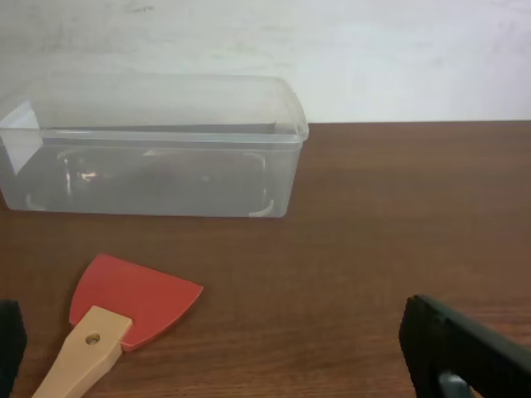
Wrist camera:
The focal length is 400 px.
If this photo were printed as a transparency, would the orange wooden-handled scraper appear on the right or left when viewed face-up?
left
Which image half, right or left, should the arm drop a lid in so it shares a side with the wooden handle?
left
